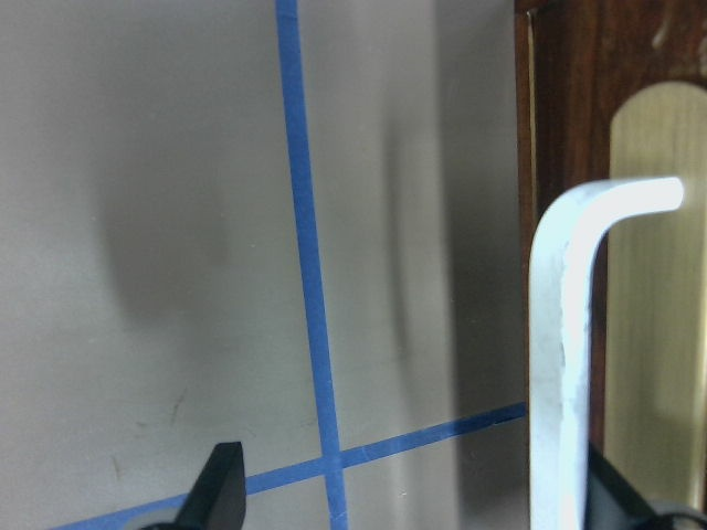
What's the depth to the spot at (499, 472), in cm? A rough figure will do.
Approximately 32 centimeters
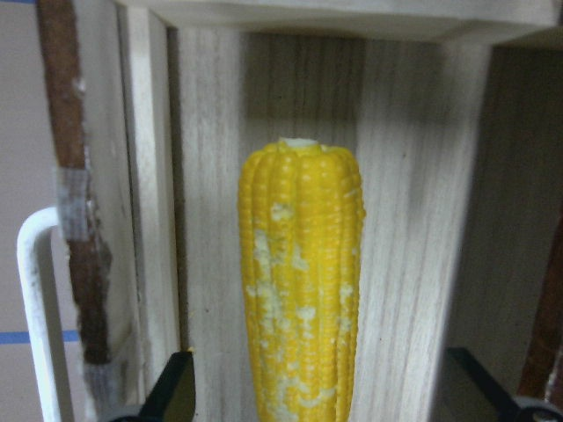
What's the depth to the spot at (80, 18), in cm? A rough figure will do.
Approximately 10 centimeters
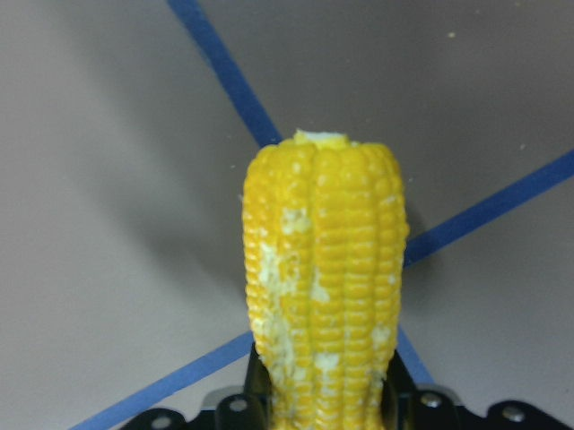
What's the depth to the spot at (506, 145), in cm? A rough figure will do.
Approximately 17 centimeters
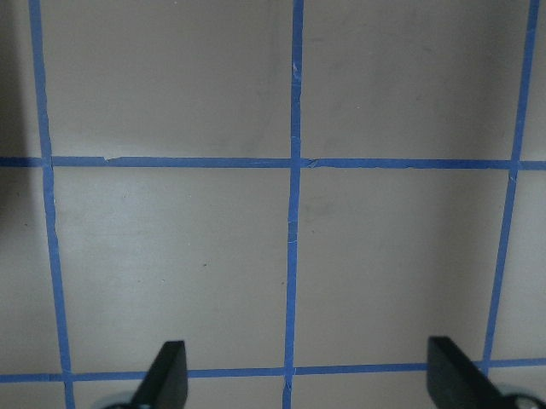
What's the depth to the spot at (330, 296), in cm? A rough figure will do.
Approximately 46 centimeters
